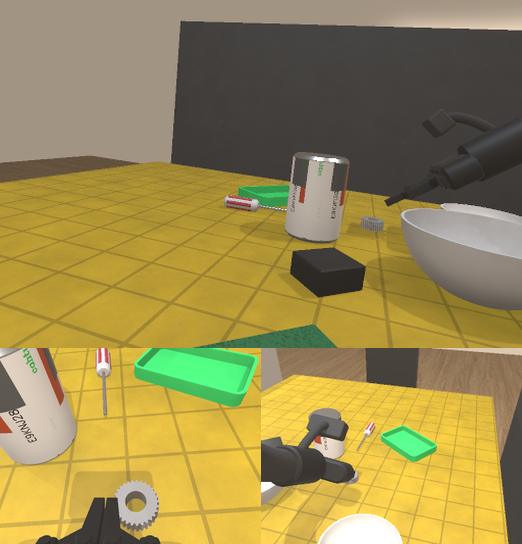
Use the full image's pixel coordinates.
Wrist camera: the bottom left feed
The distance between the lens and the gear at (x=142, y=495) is 16cm.
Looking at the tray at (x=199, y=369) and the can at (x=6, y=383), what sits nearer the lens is the can.
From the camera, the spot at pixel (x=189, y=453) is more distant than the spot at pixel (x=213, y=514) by 3cm.
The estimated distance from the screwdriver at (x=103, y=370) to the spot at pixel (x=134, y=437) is 11cm.
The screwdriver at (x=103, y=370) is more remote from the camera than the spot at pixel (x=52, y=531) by 10cm.
